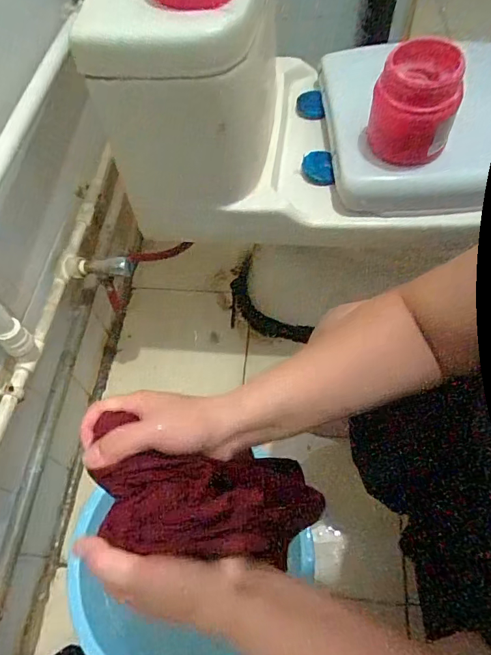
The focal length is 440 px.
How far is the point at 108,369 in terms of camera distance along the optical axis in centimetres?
97.7

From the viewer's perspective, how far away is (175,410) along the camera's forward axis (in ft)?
1.126

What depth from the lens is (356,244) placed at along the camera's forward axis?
0.634m

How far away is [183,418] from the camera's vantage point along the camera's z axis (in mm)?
339

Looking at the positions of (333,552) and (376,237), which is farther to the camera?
(333,552)

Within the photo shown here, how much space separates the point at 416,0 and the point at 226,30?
93.0cm

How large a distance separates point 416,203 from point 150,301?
66.7 centimetres

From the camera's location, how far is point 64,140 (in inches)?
29.75

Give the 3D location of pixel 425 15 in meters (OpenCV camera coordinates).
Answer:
(0.472, -0.818, 1.145)

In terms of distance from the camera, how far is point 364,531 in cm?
73.4

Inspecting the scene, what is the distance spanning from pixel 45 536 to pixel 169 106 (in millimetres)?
734

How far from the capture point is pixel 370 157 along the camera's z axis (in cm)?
58.2

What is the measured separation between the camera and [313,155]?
641 mm

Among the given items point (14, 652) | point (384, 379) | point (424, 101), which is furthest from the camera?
point (14, 652)

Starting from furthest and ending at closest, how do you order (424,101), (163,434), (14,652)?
(14,652) → (424,101) → (163,434)

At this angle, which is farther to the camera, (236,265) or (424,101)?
(236,265)

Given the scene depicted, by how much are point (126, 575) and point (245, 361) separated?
691 millimetres

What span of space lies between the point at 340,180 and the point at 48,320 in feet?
1.591

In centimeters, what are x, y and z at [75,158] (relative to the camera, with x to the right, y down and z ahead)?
(-30.7, -30.6, 78.9)

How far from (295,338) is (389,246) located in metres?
0.382

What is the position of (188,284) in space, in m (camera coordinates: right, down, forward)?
(-0.140, -0.105, 1.071)

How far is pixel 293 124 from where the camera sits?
71.4 centimetres

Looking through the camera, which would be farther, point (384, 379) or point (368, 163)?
point (368, 163)
